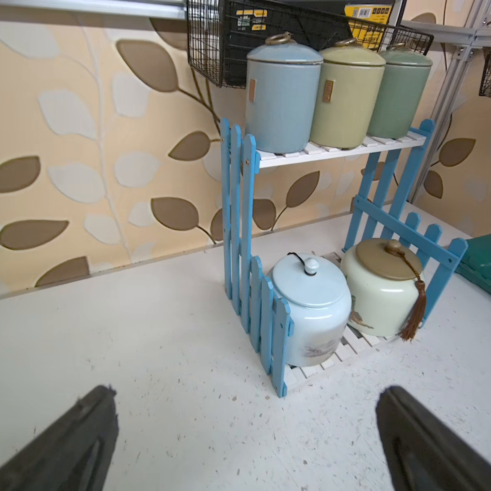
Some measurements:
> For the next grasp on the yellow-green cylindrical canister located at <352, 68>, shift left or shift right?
Right
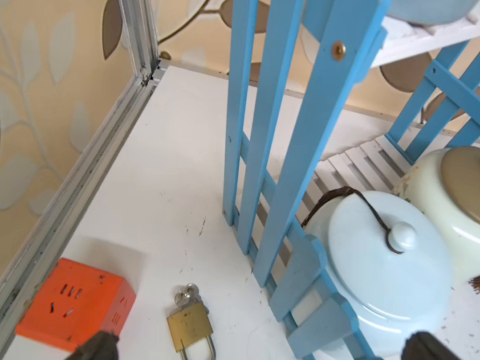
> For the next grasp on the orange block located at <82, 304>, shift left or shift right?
Left
